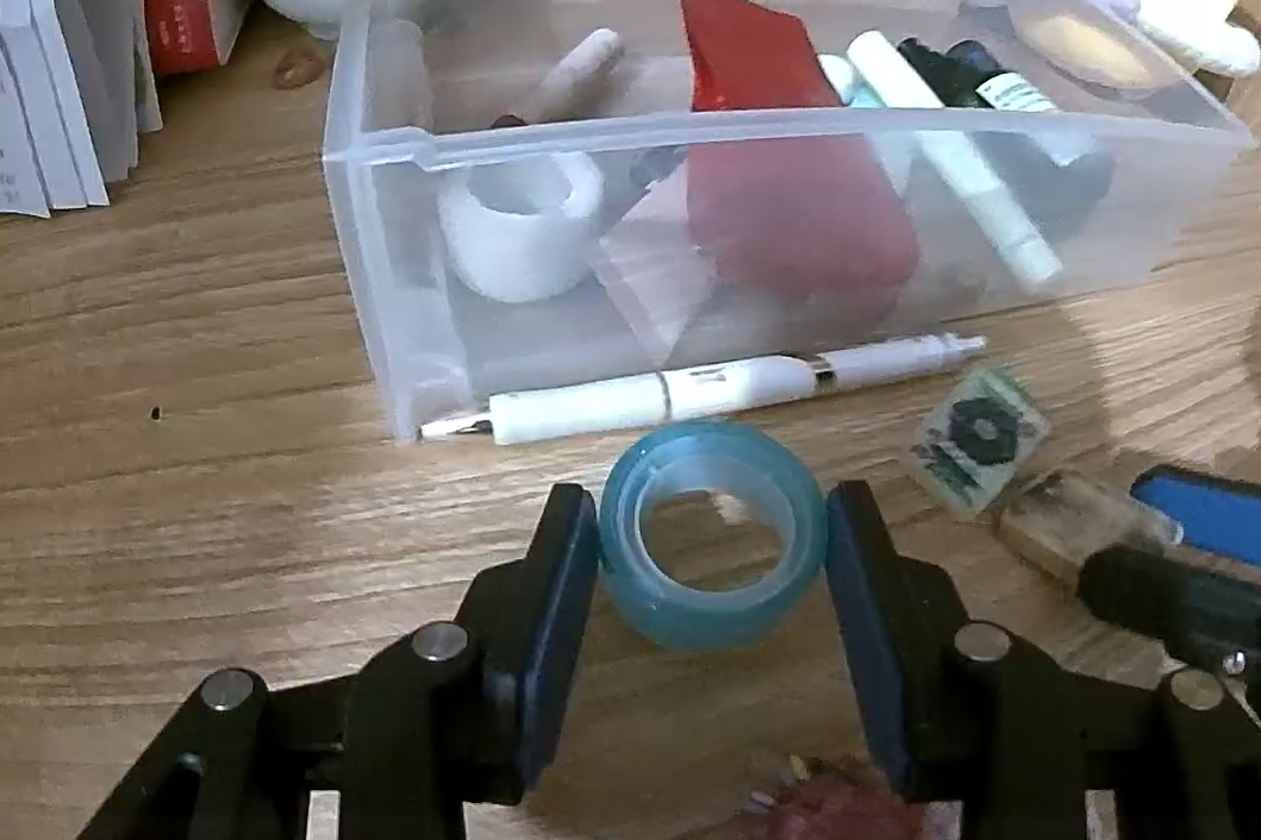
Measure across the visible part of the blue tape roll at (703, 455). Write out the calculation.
Real span ≈ 4.0 cm
Opposite edges: (713, 422), (713, 649)
Span in pixels = 649 - 422 = 227 px
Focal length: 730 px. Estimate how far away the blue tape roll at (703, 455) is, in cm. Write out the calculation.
Depth = focal length * real span / span in pixels = 730 * 4.0 / 227 = 12.9 cm
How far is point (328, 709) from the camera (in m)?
0.069
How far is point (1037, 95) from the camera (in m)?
0.226
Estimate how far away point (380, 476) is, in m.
0.144
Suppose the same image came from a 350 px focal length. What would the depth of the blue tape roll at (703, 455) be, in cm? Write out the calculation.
Depth = focal length * real span / span in pixels = 350 * 4.0 / 227 = 6.2 cm
